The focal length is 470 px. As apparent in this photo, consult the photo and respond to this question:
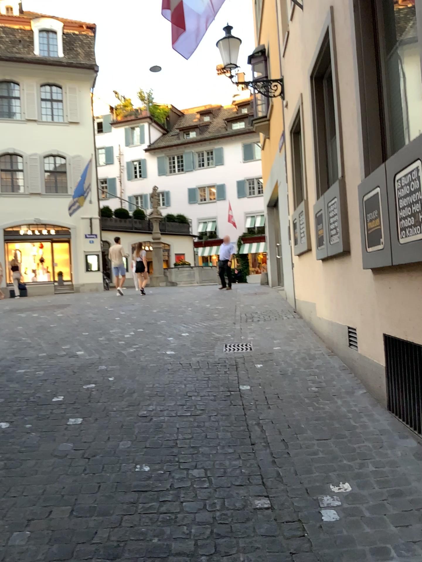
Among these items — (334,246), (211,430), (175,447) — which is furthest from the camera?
(334,246)

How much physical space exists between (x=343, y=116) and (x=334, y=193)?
3.01ft

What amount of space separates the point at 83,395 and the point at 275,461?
6.48ft

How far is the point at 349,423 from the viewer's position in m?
3.38

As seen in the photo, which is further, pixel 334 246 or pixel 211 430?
pixel 334 246

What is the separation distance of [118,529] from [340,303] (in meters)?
3.29

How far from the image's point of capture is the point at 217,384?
4477mm

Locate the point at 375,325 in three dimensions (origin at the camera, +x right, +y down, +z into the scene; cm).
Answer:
(130, 39, 369)

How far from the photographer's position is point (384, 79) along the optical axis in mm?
3738

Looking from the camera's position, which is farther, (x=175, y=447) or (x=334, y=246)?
(x=334, y=246)

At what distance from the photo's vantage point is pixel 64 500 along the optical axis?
2510 mm

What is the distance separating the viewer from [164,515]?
2.36 m

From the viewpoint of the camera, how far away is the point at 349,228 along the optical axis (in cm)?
422

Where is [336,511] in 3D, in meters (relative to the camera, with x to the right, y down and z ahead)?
(0.63, 1.17, 2.33)

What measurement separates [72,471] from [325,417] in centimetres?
184

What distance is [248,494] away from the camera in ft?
8.32

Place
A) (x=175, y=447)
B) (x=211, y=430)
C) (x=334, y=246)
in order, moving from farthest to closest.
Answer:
(x=334, y=246)
(x=211, y=430)
(x=175, y=447)

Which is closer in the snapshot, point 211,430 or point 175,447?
point 175,447

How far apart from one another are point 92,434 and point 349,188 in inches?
114

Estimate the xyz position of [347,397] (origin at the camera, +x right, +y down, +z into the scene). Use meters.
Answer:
(1.14, 1.02, 3.92)

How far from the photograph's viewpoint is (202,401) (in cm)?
401

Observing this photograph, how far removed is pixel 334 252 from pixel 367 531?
3115mm

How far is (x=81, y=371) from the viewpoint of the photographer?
16.1 feet
